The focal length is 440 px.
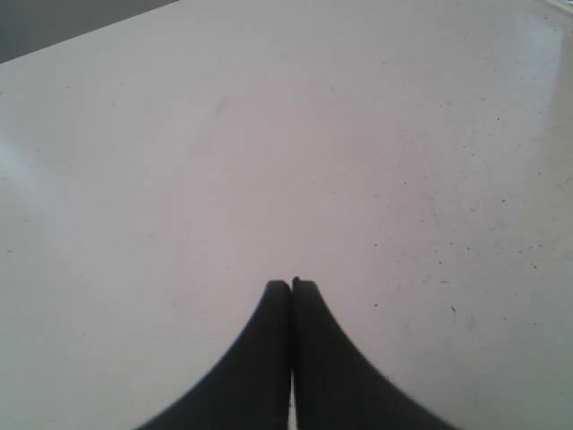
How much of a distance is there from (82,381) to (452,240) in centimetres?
23.3

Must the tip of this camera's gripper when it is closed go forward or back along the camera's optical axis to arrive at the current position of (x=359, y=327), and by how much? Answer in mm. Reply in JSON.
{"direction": "forward", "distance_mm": 124}

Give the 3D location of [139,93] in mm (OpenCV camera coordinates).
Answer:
(-160, -112, 488)

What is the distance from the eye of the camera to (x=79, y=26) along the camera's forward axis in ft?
2.496

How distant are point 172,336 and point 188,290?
0.031 metres

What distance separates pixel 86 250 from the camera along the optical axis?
1.092 feet

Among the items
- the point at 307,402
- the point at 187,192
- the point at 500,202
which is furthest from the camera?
the point at 187,192

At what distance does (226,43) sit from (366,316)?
38.9 centimetres

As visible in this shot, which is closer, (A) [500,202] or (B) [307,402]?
(B) [307,402]

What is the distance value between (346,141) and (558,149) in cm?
14.5

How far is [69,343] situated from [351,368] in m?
0.259

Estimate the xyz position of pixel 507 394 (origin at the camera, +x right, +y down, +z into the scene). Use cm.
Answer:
(10.3, 9.2, 20.6)

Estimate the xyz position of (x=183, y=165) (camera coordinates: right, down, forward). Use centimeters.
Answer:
(-8.8, -2.6, 37.9)

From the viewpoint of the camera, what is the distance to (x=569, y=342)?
21.5 cm

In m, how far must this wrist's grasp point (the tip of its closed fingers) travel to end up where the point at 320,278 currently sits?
0.153

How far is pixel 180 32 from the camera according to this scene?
0.576 meters

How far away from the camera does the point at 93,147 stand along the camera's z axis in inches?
16.96

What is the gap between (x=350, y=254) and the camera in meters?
0.277

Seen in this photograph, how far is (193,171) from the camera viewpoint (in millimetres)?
370

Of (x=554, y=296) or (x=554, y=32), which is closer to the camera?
(x=554, y=296)

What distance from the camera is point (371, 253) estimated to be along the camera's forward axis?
0.899 ft

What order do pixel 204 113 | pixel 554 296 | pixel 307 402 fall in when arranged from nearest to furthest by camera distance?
pixel 307 402 → pixel 554 296 → pixel 204 113

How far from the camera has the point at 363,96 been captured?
0.390 meters

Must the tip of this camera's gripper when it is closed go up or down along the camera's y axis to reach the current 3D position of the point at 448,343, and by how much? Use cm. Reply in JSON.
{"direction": "down", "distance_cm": 4.4}

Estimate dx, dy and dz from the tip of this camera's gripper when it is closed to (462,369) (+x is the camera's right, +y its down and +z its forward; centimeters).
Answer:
(8.5, 5.3, 9.8)

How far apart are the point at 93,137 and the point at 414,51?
32.4 centimetres

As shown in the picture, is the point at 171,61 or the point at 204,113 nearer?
the point at 204,113
